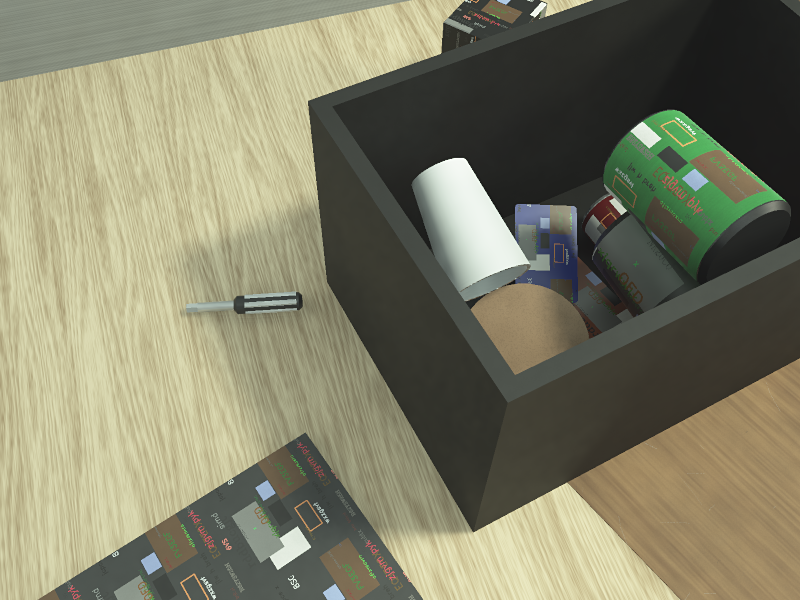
For my depth test, please say which of the card at column 549, row 247 and the can at column 694, row 196 is the farther object.
Answer:
The card.
Range to the point at column 598, row 365?
Answer:
Around 480 mm.
Of the screwdriver at column 253, row 303 and the cup at column 467, row 230, is the latter farther from the camera?
Answer:
No.
i need the depth for the point at column 568, row 469
Answer:
Around 631 mm.
Find the distance between the point at column 269, row 441 and the camera.
Answer:
Around 678 mm.
